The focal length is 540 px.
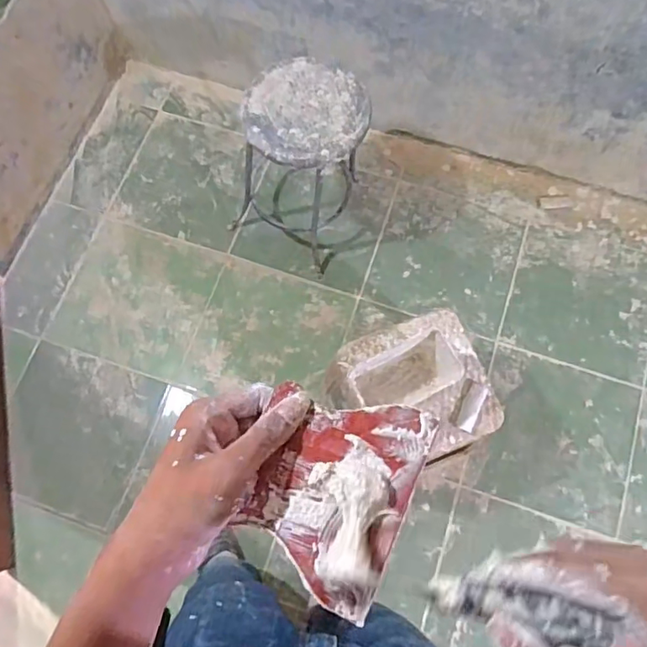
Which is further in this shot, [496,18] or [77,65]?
[77,65]

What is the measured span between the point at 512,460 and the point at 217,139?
4.107ft

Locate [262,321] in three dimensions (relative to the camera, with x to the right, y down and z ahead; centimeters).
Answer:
(-16.8, -0.6, 149.2)

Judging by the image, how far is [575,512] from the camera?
1371mm

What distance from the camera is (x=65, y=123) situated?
5.072 ft

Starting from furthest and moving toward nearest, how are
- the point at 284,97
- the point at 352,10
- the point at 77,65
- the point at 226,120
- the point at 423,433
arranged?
the point at 226,120, the point at 77,65, the point at 352,10, the point at 284,97, the point at 423,433

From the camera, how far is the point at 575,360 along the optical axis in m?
1.492

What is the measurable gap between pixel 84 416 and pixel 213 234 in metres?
0.608

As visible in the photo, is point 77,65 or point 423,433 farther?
point 77,65

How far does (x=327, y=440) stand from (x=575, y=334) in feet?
4.524

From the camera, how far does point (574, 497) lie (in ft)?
4.540

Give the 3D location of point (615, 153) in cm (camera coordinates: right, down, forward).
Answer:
(80.2, -46.7, 148.2)

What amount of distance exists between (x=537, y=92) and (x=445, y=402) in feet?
2.804

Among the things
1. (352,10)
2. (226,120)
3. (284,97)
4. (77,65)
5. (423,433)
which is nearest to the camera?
(423,433)

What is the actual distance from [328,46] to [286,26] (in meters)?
0.128

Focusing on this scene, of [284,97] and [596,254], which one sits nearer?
[284,97]

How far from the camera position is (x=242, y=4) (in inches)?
55.73

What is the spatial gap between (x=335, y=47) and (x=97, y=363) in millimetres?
1056

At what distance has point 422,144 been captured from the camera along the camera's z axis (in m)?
1.684

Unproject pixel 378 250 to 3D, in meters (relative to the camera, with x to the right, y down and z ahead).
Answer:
(0.161, -0.212, 1.578)

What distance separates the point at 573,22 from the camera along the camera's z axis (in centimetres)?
116.7

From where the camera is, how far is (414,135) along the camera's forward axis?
168.6 cm

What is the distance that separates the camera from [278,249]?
154.8 cm
